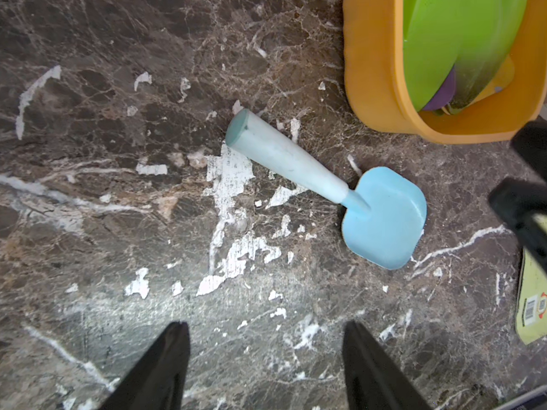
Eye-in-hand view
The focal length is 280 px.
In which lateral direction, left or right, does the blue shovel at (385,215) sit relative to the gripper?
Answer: Right
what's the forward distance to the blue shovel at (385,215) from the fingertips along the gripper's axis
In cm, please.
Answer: Roughly 13.7 centimetres
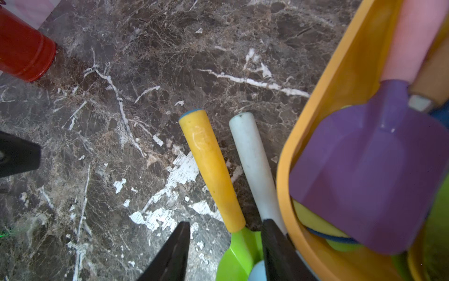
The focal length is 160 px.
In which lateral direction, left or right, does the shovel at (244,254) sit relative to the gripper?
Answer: Right
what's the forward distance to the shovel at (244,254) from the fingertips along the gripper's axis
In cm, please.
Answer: Roughly 1.5 centimetres
